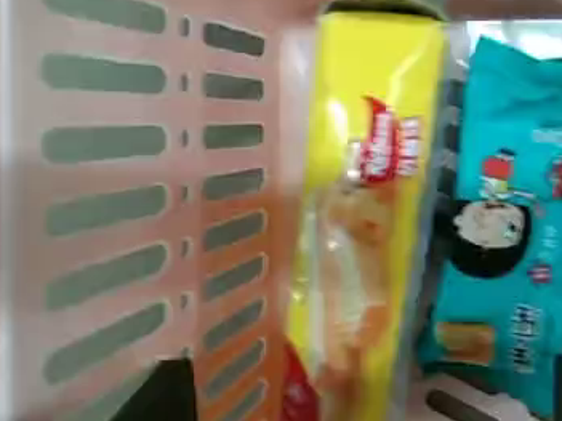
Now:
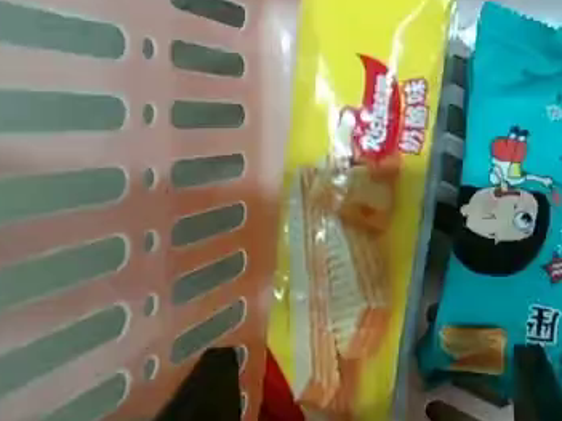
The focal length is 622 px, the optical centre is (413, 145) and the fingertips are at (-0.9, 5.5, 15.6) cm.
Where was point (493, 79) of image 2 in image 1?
[484, 104]
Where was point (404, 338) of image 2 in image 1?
[402, 332]
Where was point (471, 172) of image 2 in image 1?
[464, 185]
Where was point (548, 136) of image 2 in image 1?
[531, 156]
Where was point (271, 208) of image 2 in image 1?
[288, 216]
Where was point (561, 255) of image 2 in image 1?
[542, 261]
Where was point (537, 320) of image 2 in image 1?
[520, 318]
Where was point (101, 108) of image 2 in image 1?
[147, 136]
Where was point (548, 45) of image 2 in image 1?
[533, 74]
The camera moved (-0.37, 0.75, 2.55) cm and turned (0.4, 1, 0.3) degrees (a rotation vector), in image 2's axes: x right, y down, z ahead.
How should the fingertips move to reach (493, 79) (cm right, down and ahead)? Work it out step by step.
Same point in image 1: (484, 104)
Lens distortion: small
Corrected for the turn = (484, 104) rotated by (-0.4, -1, -0.3) degrees = (473, 108)
Parallax in y = 108 - 79 = 29 px
Pixels from centre = 108 - 145 = -37 px
Depth = (focal length * move down - pixels from centre * move ahead) / parallax = (622 * 0.75 - (-37) * 2.55) / 29 = (466.5 - (-94.35)) / 29 = 560.85 / 29 = 19.3 cm
Right of the camera = (x - centre x) * depth / focal length = (493 - 413) * 19.3 / 622 = 2.5 cm
Down from the camera = (y - centre y) * depth / focal length = (79 - 145) * 19.3 / 622 = -2.0 cm
Offset = (right, down, depth) - fingertips = (2.5, -2.0, 19.3) - (-0.9, 5.5, 15.6) = (3.4, -7.5, 3.7) cm
Would the fingertips close on that exact spot? no
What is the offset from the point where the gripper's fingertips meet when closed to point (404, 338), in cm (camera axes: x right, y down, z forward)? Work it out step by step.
Same point in image 1: (402, 332)
Lens distortion: small
Corrected for the turn = (402, 332) rotated by (-0.4, -1, -0.3) degrees = (392, 337)
Parallax in x = 392 - 404 = -12 px
Pixels from centre = 392 - 413 = -21 px
Depth = (focal length * move right - pixels from centre * move ahead) / parallax = (622 * (-0.37) - (-21) * 2.55) / (-12) = (-230.14 - (-53.55)) / (-12) = -176.59 / (-12) = 14.7 cm
Right of the camera = (x - centre x) * depth / focal length = (404 - 413) * 14.7 / 622 = -0.2 cm
Down from the camera = (y - centre y) * depth / focal length = (338 - 145) * 14.7 / 622 = 4.6 cm
Offset = (right, down, depth) - fingertips = (-0.2, 4.6, 14.7) - (-0.9, 5.5, 15.6) = (0.7, -0.9, -0.9) cm
Would the fingertips close on that exact spot? yes
